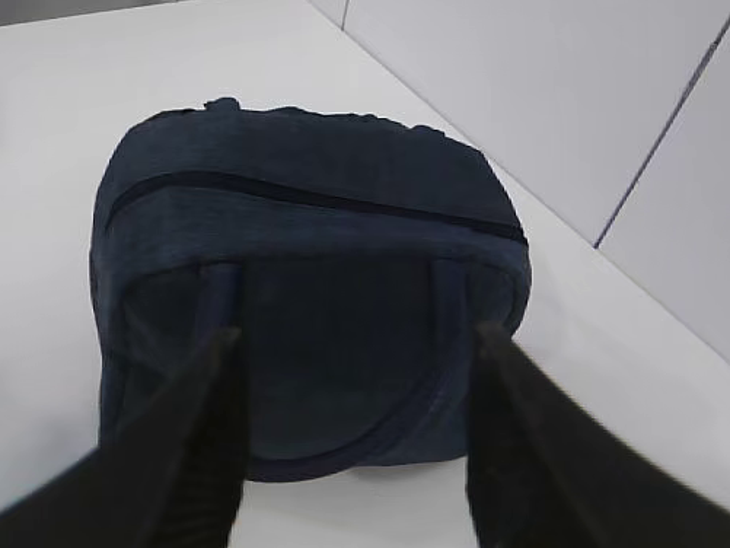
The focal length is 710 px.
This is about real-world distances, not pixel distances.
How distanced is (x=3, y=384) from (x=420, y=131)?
307 mm

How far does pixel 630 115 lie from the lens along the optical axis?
58.4 centimetres

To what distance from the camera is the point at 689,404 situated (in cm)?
55.3

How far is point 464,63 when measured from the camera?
2.364 feet

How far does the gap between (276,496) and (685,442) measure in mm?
296

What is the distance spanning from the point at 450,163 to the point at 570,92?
0.925 feet

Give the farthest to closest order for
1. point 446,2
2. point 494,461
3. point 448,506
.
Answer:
point 446,2
point 448,506
point 494,461

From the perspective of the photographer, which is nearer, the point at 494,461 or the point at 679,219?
the point at 494,461

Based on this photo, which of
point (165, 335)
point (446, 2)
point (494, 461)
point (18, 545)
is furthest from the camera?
point (446, 2)

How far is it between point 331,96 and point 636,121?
1.057ft

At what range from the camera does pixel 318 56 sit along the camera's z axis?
32.14 inches

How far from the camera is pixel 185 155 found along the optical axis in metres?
0.36

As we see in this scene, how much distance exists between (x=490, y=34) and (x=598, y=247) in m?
0.23

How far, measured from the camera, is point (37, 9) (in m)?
1.17

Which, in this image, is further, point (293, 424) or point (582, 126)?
point (582, 126)

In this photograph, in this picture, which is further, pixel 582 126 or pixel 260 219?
pixel 582 126

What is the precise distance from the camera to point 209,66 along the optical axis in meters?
0.76

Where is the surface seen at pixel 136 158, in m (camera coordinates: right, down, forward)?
(-0.117, -0.060, 0.364)

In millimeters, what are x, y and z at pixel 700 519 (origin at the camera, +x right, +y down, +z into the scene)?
(31, 23, 69)

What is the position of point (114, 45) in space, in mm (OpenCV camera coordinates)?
(-269, -245, 755)

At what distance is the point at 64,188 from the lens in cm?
59.1

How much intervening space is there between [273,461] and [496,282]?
0.14 meters

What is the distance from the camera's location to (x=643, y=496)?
7.4 cm
